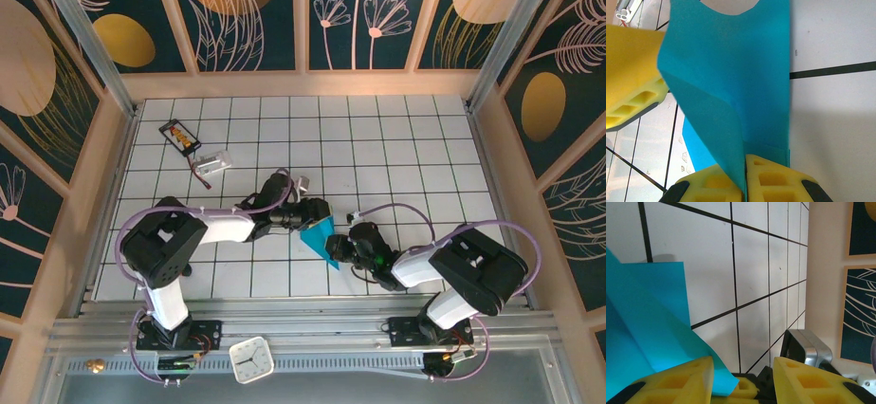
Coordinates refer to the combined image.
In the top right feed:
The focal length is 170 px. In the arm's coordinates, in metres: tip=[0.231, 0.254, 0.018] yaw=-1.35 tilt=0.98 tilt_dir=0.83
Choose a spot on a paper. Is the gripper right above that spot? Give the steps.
Paper: at (732, 63)
Where the gripper would land: (754, 162)
Offset right in the picture ≈ -0.004 m
Offset up in the picture ≈ 0.063 m
Picture right, in the arm's axes = (cos(yaw), sin(yaw)) = (cos(-1.35), sin(-1.35)) = (0.219, -0.976)
Picture up, in the arm's axes = (-sin(yaw), cos(yaw)) = (0.976, 0.219)
Move = offset right · picture right + offset up · picture up = -0.004 · (0.219, -0.976) + 0.063 · (0.976, 0.219) = (0.061, 0.018) m
Goal = tip + move = (0.231, 0.254) + (0.061, 0.018) = (0.292, 0.272) m
Length of the move = √(0.061² + 0.018²) = 0.064 m
Lined up (within 0.02 m)? 0.064 ≥ 0.02, so no
